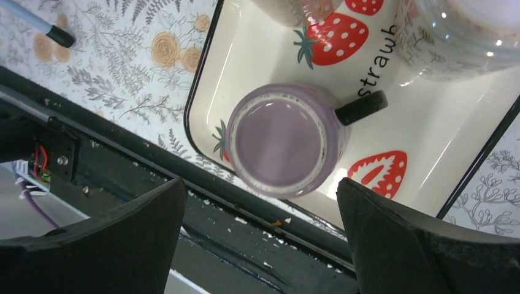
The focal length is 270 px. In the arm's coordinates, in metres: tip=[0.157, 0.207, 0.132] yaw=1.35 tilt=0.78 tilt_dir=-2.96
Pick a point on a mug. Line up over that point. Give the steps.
Mug: pixel (287, 134)
Going straight down, the gripper lands at: (282, 166)
Gap right in the picture ≈ 0.003 m
Gap up in the picture ≈ 0.023 m
Picture right, in the arm's axes = (cos(yaw), sin(yaw)) = (cos(1.35), sin(1.35)) = (0.219, 0.976)
Picture up, in the arm's axes = (-sin(yaw), cos(yaw)) = (-0.976, 0.219)
Move = gap right · picture right + gap up · picture up = 0.003 · (0.219, 0.976) + 0.023 · (-0.976, 0.219) = (-0.022, 0.008) m
Target = tip + move = (0.157, 0.207) + (-0.022, 0.008) = (0.135, 0.215) m
Length of the move = √((-0.022)² + 0.008²) = 0.023 m
Lined up before the move (within 0.02 m)? 0.023 ≥ 0.02, so no
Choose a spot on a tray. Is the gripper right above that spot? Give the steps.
Tray: pixel (416, 144)
Going straight down, the gripper lands at: (282, 166)
Gap right in the picture ≈ 0.095 m
Gap up in the picture ≈ 0.008 m
Picture right, in the arm's axes = (cos(yaw), sin(yaw)) = (cos(1.35), sin(1.35)) = (0.219, 0.976)
Picture up, in the arm's axes = (-sin(yaw), cos(yaw)) = (-0.976, 0.219)
Move = gap right · picture right + gap up · picture up = 0.095 · (0.219, 0.976) + 0.008 · (-0.976, 0.219) = (0.013, 0.094) m
Target = tip + move = (0.157, 0.207) + (0.013, 0.094) = (0.170, 0.301) m
Length of the move = √(0.013² + 0.094²) = 0.095 m
Lined up (within 0.02 m)? 0.095 ≥ 0.02, so no
